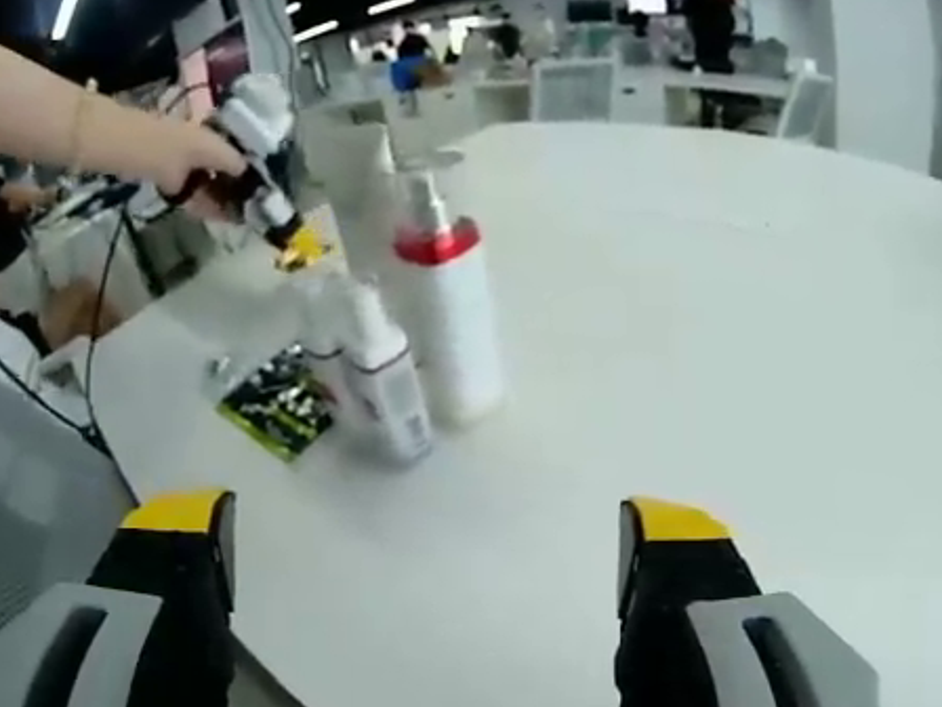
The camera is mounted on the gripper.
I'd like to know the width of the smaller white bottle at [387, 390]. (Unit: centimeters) 3.3
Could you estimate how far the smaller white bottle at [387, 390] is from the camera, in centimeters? 22.0
